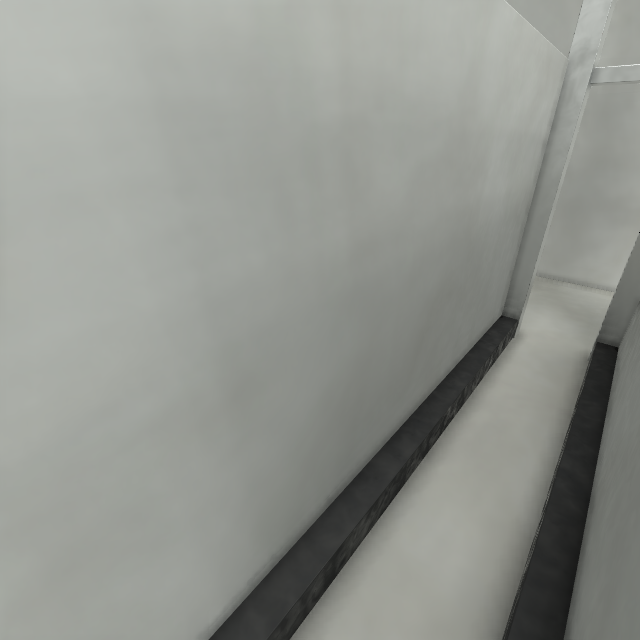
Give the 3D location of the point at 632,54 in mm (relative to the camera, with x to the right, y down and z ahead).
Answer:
(1330, -1130, 1555)

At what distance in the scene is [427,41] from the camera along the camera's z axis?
0.472 m

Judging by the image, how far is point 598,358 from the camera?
1.149m

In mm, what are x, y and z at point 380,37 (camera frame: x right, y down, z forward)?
(66, -309, 399)

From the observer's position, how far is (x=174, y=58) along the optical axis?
246 millimetres

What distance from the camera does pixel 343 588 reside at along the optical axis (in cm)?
62.6

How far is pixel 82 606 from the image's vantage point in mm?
320

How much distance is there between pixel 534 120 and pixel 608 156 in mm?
1110

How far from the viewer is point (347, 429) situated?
0.637 m

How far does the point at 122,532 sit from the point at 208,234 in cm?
27.8

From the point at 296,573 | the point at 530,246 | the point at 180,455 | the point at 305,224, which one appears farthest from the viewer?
the point at 530,246

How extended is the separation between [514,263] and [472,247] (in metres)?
0.553

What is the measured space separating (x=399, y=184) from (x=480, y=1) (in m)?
0.311

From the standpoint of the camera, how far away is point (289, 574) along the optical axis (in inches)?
22.43

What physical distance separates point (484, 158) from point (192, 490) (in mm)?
796

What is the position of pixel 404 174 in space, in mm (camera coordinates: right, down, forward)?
(122, -210, 527)

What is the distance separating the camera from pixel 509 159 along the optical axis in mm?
897

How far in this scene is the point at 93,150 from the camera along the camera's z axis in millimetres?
226

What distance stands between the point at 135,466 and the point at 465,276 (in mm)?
818

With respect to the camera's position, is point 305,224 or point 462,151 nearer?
point 305,224

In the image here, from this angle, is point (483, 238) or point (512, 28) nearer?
point (512, 28)

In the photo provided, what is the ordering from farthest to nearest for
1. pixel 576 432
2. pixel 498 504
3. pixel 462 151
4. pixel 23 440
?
1. pixel 576 432
2. pixel 498 504
3. pixel 462 151
4. pixel 23 440

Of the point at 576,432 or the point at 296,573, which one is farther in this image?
the point at 576,432
